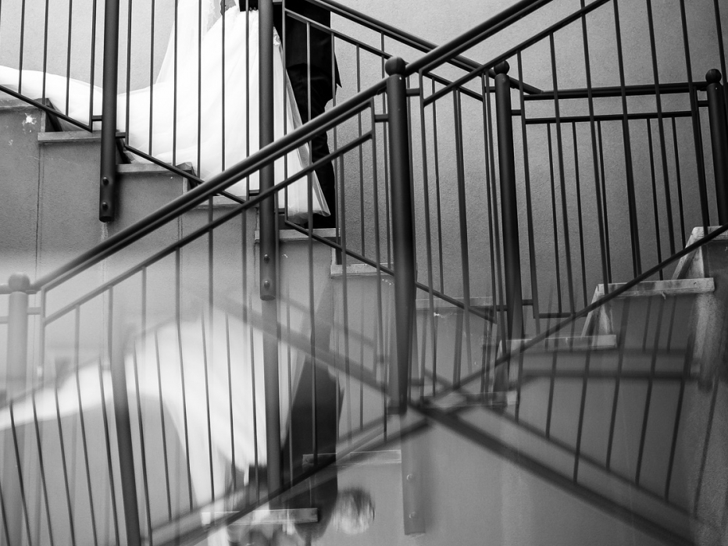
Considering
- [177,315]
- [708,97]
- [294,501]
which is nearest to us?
[294,501]

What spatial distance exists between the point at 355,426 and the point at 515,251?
108 cm

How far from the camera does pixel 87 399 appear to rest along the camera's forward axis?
14.8ft

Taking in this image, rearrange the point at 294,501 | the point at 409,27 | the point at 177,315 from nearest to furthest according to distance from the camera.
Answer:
the point at 294,501, the point at 177,315, the point at 409,27

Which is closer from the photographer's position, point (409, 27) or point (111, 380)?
point (111, 380)

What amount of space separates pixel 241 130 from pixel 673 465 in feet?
8.48

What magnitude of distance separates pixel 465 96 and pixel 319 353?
2.85 m

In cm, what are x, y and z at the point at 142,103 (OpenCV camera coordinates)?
(-109, -84, 542)

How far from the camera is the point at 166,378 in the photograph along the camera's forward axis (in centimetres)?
453

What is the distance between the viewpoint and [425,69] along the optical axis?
415cm

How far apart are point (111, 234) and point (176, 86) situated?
82 cm

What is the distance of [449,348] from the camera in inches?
196

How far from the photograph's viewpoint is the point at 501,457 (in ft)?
12.9

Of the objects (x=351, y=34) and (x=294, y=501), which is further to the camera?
(x=351, y=34)

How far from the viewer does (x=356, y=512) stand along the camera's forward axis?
13.0 feet

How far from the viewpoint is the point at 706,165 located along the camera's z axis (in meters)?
6.97

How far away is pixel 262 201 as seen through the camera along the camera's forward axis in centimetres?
460

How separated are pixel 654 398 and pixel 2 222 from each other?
291 cm

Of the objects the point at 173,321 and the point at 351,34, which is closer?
the point at 173,321

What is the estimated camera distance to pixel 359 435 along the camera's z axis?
3.95 m

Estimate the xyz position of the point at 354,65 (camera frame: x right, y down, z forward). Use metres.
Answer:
(-0.06, -1.36, 7.26)

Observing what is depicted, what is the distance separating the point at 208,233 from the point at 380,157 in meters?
2.31

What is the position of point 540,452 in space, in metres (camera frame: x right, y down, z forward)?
(0.60, 0.62, 3.92)
